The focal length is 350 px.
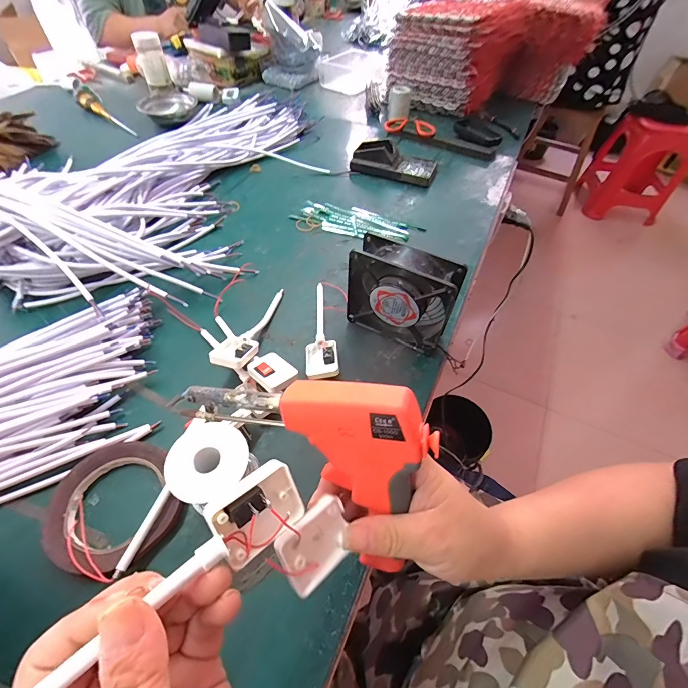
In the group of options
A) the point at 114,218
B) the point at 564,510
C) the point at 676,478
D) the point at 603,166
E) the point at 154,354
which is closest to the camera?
the point at 564,510

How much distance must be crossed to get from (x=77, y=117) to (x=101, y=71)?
9.55 inches

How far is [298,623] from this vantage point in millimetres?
280

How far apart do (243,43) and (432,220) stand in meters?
0.770

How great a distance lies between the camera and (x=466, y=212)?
0.640 meters

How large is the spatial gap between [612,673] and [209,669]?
0.235 m

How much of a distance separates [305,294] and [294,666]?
0.395 metres

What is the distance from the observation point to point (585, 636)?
0.238 m

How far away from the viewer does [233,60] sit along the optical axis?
910mm

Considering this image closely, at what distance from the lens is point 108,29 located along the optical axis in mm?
1231

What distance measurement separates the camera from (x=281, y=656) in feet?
0.889

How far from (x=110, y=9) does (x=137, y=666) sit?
1.808 m

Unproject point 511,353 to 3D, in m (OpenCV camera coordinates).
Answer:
(0.772, 0.043, 1.620)

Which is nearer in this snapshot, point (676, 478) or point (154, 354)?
point (676, 478)

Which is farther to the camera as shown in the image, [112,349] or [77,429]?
[112,349]

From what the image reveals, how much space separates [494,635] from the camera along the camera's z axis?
30.1 cm

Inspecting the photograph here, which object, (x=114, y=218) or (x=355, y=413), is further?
(x=114, y=218)

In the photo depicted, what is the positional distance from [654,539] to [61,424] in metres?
0.533

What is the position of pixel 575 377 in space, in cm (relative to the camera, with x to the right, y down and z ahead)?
(106.2, 15.3, 161.5)

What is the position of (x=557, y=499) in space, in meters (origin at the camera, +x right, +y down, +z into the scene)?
(0.172, 0.125, 0.283)

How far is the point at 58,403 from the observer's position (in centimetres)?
36.3

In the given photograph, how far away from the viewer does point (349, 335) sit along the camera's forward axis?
0.456 metres

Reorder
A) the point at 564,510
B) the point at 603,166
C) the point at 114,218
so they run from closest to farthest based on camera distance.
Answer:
the point at 564,510
the point at 114,218
the point at 603,166
